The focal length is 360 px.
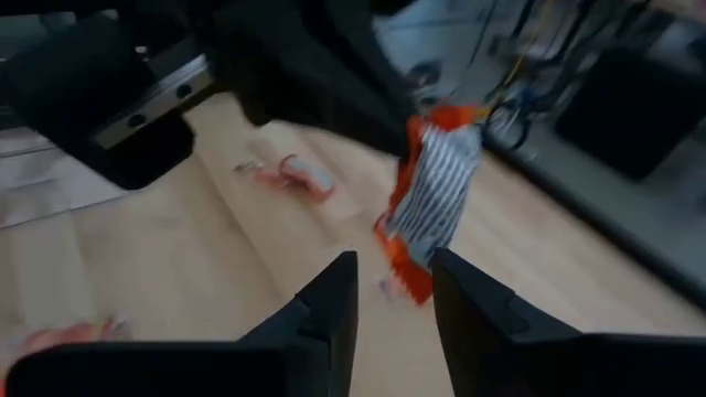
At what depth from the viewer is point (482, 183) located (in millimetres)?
503

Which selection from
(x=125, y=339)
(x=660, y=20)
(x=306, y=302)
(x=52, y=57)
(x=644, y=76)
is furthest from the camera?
(x=660, y=20)

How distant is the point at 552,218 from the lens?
475mm

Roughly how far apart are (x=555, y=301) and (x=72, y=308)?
45.4cm

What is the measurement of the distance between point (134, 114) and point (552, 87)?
2.97 m

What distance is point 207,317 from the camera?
1.003 ft

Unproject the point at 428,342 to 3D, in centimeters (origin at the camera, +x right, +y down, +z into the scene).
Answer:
(6.6, 12.9, 32.4)

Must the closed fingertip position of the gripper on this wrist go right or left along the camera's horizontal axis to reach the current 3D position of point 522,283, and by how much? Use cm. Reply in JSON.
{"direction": "right", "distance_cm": 17.1}

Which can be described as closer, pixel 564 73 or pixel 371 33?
pixel 371 33

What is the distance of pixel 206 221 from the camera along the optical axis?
1.240 ft

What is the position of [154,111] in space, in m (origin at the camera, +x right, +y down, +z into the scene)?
(-0.076, -0.033, 0.136)

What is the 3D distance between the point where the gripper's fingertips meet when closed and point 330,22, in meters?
0.09

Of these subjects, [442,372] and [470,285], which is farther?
[442,372]

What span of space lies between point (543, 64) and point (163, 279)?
3059 mm

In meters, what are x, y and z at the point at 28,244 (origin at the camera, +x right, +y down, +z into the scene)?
(-0.299, 0.041, 0.325)

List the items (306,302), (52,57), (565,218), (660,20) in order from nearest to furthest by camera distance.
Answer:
(306,302) < (52,57) < (565,218) < (660,20)

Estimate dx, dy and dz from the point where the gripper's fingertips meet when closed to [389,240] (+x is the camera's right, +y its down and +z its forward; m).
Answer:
(0.002, -0.004, 0.021)

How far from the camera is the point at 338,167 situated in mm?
476

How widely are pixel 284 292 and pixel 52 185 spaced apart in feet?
0.91

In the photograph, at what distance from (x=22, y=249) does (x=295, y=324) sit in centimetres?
38.8

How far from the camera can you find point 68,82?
110 mm

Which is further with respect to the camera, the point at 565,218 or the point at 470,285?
the point at 565,218

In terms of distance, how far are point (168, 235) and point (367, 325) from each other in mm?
216

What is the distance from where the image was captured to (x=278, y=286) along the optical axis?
33.8 centimetres

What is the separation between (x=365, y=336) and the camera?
0.32 m

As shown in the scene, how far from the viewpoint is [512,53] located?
9.764 feet

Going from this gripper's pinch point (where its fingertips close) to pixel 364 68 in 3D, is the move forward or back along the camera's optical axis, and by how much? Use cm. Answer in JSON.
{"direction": "forward", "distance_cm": 2.3}
